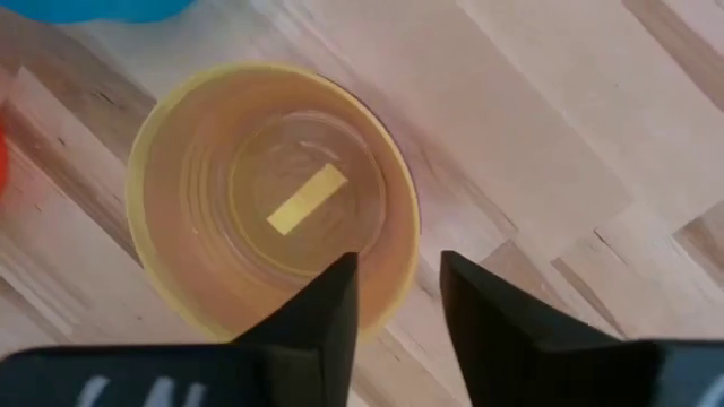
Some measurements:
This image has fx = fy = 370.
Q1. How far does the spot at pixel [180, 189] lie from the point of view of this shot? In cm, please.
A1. ~15.8 cm.

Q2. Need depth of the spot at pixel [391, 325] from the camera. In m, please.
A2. ~0.198 m.

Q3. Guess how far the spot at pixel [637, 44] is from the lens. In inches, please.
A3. ~5.8 in.

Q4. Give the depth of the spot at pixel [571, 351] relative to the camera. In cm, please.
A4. ~4.8 cm.

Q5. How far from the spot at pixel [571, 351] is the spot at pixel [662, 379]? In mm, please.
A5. ~13 mm.

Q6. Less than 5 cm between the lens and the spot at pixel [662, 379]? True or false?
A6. True.

